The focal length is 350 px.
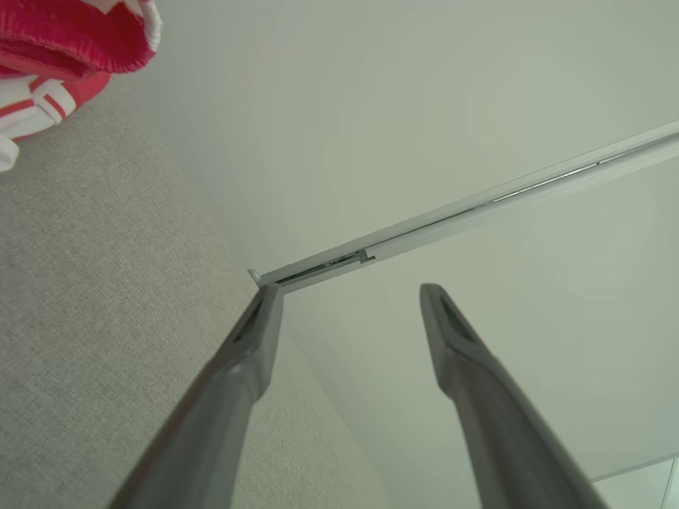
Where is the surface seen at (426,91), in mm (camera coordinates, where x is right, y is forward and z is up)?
(161, 646, 302)

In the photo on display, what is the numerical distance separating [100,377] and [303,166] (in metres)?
0.566

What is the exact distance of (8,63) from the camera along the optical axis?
0.143 m

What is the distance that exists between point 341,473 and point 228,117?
2.067 feet

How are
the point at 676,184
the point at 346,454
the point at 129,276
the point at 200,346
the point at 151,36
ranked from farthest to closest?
the point at 676,184
the point at 346,454
the point at 200,346
the point at 129,276
the point at 151,36

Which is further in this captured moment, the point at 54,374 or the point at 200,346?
the point at 200,346

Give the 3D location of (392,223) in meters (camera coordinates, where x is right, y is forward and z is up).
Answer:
(0.117, 0.757, 0.066)

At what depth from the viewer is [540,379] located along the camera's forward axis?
0.947 meters

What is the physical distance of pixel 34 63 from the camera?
15.0 cm

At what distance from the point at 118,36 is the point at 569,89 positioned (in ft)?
2.460

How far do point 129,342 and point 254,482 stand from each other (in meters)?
0.158

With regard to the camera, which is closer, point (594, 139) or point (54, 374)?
point (54, 374)

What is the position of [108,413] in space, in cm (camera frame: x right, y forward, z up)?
(-12.8, 19.2, -8.9)

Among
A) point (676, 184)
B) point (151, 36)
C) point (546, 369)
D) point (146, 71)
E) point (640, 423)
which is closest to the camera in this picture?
point (151, 36)

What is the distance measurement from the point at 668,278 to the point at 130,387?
1.126 metres

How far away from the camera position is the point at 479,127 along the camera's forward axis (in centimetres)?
67.1

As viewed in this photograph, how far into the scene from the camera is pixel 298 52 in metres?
0.619

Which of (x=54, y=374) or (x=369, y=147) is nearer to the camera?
(x=54, y=374)

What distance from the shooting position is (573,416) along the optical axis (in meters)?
1.018

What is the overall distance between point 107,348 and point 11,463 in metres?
0.074

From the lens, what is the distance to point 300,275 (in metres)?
0.817

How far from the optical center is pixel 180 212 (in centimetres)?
35.7

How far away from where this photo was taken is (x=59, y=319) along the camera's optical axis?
0.189 metres
